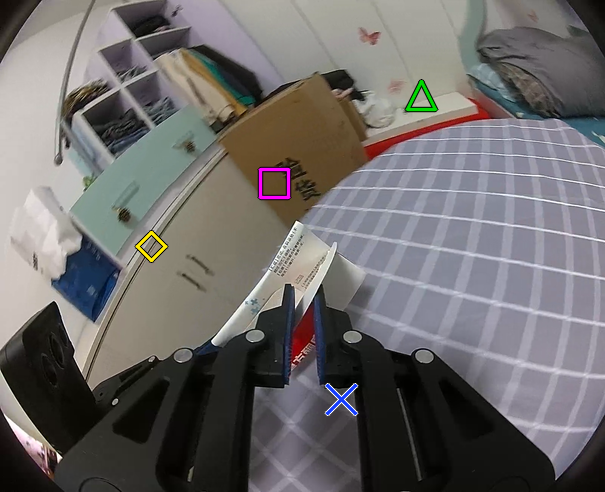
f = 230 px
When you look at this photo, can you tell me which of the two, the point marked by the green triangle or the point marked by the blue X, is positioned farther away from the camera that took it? the point marked by the green triangle
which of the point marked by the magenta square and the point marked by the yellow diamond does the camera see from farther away the point marked by the magenta square
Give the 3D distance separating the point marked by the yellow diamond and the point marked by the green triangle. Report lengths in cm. 158.3 centimetres
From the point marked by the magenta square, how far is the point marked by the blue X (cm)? 95.7 centimetres
